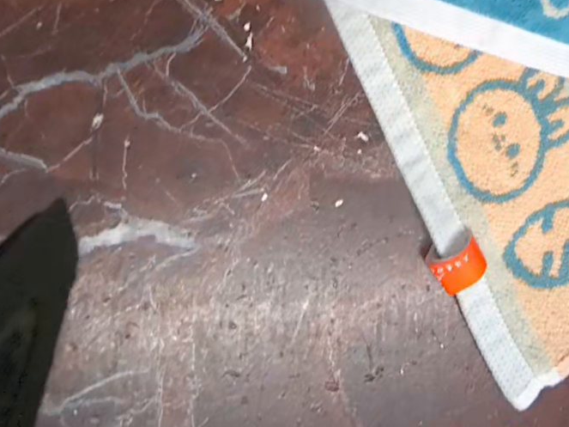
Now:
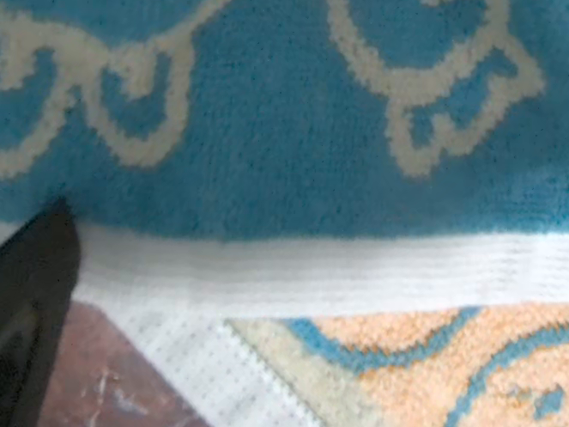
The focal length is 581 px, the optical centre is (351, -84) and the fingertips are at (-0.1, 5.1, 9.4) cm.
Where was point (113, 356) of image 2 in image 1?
[327, 33]
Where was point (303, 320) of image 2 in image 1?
[405, 35]
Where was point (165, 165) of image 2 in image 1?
out of view
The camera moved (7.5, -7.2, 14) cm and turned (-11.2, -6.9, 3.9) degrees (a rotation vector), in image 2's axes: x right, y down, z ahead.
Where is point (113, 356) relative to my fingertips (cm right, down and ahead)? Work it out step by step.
Same point in image 1: (327, 33)
Lens distortion: small
Without the rotation = (327, 33) rotated by (11.2, 6.9, -3.9) degrees = (401, -83)
Shift in y = -83 - 356 = -439 px
Pixels from centre = -83 - (-84) = 1 px
Depth = (focal length * move down - pixels from centre * move ahead) / shift = (581 * (-7.2) - 1 * 14) / (-439) = (-4183.2 - 14) / (-439) = -4197.2 / (-439) = 9.6 cm
Right of the camera ~ -3.9 cm
Down from the camera ~ 6.8 cm
Offset = (right, down, depth) - fingertips = (-3.9, 6.8, 9.6) - (-0.1, 5.1, 9.4) = (-3.8, 1.7, 0.2) cm
Between the fingers? maybe
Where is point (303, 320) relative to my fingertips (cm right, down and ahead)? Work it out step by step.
Same point in image 1: (405, 35)
Lens distortion: small
Without the rotation = (405, 35) rotated by (11.2, 6.9, -3.9) degrees = (479, -85)
Shift in y = -85 - 320 = -405 px
Pixels from centre = -85 - (-84) = -1 px
Depth = (focal length * move down - pixels from centre * move ahead) / shift = (581 * (-7.2) - (-1) * 14) / (-405) = (-4183.2 - (-14)) / (-405) = -4169.2 / (-405) = 10.3 cm
Right of the camera ~ -0.8 cm
Down from the camera ~ 6.7 cm
Offset = (right, down, depth) - fingertips = (-0.8, 6.7, 10.3) - (-0.1, 5.1, 9.4) = (-0.7, 1.6, 0.9) cm
Between the fingers? no
